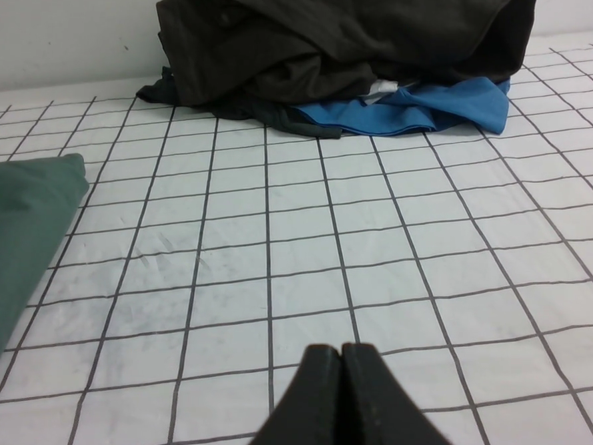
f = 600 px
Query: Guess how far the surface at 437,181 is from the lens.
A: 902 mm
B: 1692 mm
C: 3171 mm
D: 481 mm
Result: D: 481 mm
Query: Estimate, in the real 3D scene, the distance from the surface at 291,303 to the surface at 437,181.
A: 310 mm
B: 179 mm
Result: B: 179 mm
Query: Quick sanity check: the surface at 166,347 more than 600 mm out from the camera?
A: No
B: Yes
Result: A: No
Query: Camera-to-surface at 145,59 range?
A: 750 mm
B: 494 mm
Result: A: 750 mm
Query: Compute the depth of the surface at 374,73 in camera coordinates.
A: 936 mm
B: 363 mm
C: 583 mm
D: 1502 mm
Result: C: 583 mm
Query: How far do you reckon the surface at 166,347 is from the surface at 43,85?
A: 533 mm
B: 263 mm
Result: A: 533 mm
